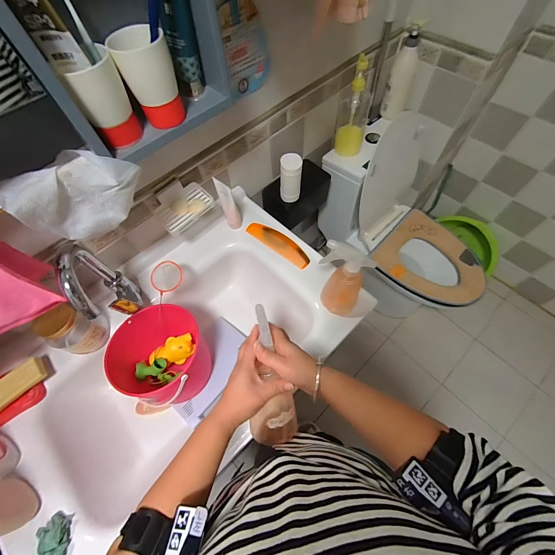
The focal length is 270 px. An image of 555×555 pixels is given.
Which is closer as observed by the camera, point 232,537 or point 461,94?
point 232,537

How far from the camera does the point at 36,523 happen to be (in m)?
0.478

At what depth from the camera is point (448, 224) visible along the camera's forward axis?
142.6cm

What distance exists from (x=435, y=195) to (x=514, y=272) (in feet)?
1.843

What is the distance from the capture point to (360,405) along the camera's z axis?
1.158 ft

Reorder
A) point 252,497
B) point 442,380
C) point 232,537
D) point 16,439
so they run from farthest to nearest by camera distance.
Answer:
point 442,380 → point 16,439 → point 252,497 → point 232,537

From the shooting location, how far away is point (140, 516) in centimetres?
30.2

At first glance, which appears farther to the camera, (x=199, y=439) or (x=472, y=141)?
(x=472, y=141)

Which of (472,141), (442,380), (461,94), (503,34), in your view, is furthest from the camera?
(442,380)

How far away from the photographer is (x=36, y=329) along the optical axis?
0.549 metres

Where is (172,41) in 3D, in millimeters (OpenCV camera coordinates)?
(-157, -351, 405)

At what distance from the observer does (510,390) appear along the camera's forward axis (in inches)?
49.13

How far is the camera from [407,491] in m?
0.272

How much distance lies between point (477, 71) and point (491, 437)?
1.421 meters

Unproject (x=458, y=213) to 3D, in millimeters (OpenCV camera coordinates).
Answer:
(954, -338, 1439)

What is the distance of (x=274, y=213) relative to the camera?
90.5 cm

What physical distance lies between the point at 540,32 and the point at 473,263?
2.495ft

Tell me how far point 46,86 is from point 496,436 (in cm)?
176.3

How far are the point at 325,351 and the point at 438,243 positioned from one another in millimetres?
899

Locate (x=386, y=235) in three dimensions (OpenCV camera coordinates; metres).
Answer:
(0.465, -0.179, 1.163)

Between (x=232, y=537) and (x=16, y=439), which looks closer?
(x=232, y=537)

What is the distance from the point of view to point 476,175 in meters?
1.282

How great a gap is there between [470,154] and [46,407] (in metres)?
1.722
